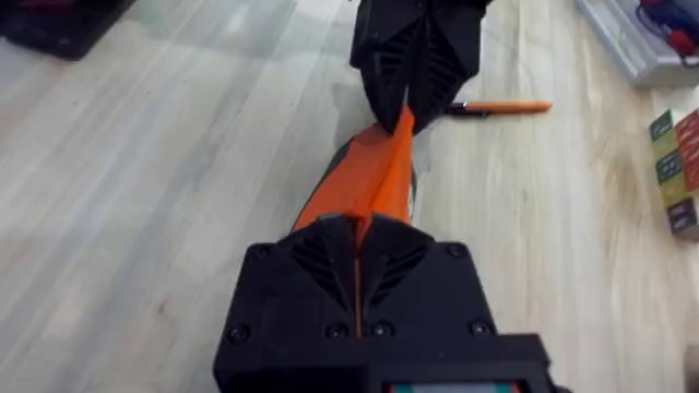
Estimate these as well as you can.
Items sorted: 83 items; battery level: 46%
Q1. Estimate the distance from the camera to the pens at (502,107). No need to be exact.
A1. About 43 centimetres

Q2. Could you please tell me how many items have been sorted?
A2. 83 items have been sorted.

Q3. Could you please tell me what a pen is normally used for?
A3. A pen is normally used for writing or drawing.

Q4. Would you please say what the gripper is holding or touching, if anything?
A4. The gripper is holding a piece of soft orange material.

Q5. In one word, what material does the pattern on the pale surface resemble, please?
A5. Wood

